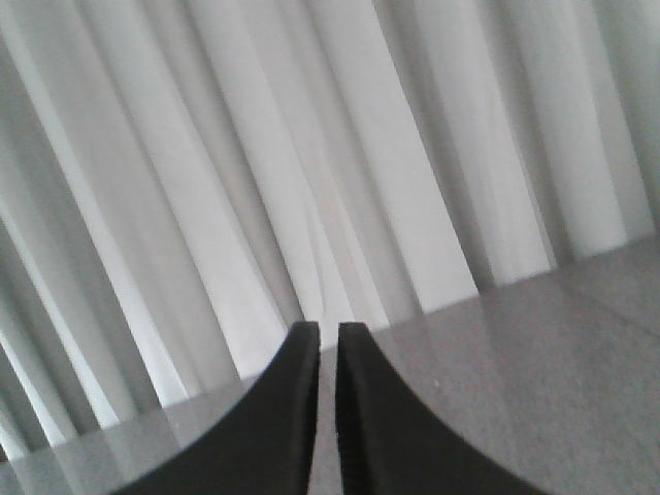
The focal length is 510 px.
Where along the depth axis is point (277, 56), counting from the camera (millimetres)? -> Maybe 726 millimetres.
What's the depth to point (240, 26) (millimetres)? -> 713 millimetres or so.
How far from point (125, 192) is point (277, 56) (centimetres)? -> The distance is about 31.0 centimetres.
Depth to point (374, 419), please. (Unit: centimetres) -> About 7.5 centimetres from the camera.
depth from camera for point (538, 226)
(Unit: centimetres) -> Depth: 80.1 centimetres.
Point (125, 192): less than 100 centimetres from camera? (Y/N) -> Y.
